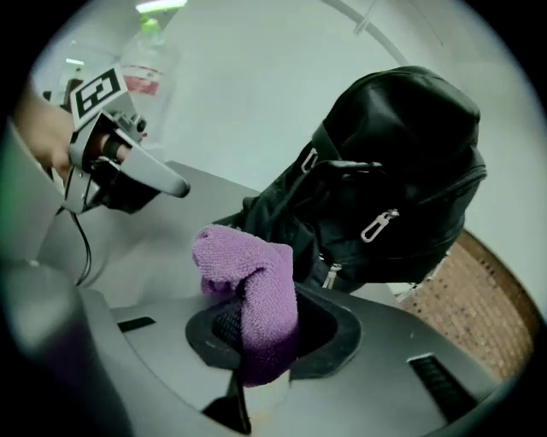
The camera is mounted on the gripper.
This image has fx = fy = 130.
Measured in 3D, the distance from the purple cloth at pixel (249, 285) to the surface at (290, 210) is 12.7 cm.
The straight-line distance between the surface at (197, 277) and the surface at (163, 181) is 18.7 cm.
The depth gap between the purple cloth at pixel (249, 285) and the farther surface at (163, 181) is 4.2 cm.
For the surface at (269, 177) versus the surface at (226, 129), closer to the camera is the surface at (226, 129).
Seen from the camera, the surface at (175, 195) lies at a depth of 12.5 cm.
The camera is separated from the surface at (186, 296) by 17.4 cm.
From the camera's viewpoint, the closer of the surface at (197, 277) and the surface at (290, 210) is the surface at (290, 210).
